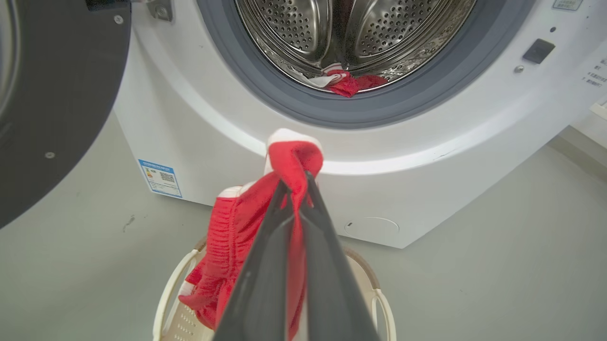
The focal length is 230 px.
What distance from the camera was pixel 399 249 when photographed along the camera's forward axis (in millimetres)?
586

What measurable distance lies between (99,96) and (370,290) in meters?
0.438

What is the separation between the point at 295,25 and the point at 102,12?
48.7cm

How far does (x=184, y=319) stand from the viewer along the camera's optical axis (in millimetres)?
315

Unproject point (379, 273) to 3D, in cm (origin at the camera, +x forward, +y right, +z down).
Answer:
(53.7, 17.8, 25.2)

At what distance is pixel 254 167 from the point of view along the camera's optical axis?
15.90 inches

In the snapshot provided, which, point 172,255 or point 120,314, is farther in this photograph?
point 172,255

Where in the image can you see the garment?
(246, 222)

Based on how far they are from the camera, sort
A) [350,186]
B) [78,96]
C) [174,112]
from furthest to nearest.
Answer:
[350,186] → [174,112] → [78,96]

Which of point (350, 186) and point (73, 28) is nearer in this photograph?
point (73, 28)

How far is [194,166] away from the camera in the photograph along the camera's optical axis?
1.405ft

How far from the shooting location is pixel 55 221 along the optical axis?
0.472m

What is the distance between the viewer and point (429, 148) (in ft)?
1.125

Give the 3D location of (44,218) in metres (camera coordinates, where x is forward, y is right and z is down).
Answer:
(0.472, -0.551, 0.114)

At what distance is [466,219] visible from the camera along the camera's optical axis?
697mm

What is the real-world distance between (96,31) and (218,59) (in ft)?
0.398

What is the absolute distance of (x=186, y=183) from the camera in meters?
0.476

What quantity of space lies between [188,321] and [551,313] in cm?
84.5
